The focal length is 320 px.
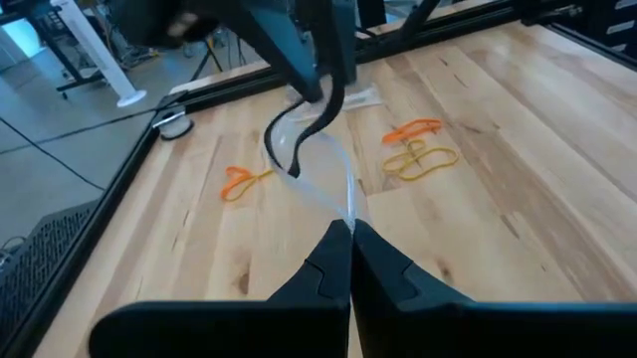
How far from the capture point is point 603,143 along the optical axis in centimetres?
33.0

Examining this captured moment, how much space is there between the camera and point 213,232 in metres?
0.39

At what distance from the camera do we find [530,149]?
13.76 inches

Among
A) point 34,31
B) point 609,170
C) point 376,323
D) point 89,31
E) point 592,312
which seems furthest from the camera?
point 34,31

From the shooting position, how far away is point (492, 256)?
0.27 meters

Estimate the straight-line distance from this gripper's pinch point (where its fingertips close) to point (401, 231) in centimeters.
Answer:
22.0

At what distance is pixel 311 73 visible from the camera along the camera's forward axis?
16.3 centimetres

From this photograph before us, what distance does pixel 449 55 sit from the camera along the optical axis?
0.56m

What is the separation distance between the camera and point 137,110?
2.98 meters

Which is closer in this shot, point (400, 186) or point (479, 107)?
point (400, 186)

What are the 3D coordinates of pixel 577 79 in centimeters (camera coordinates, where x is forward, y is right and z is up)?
(41.8, 33.6, 13.6)

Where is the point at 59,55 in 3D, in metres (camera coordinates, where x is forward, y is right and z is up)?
(3.388, -2.781, 1.354)

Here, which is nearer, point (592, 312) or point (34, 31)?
point (592, 312)

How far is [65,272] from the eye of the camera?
376 mm

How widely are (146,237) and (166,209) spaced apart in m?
0.05

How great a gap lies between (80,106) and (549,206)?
444.8 cm

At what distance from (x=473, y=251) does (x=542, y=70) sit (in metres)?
0.33

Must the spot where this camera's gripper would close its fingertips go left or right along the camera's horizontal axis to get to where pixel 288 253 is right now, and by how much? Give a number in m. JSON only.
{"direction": "left", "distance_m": 0.044}

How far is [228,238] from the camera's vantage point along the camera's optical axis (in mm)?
370

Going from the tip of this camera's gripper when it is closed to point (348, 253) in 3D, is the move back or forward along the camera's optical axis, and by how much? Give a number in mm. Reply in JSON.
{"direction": "back", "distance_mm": 29}

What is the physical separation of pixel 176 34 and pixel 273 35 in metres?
0.07

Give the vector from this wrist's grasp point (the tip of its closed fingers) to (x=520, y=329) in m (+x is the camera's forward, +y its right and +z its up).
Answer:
(-0.074, 0.012, 0.003)

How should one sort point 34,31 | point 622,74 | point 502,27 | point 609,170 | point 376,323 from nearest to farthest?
point 376,323, point 609,170, point 622,74, point 502,27, point 34,31

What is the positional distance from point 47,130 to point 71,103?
60.2cm

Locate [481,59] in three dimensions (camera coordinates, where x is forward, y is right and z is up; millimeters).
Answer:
(520, 260, 201)

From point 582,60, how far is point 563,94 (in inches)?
3.82

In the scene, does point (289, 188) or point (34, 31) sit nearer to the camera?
point (289, 188)
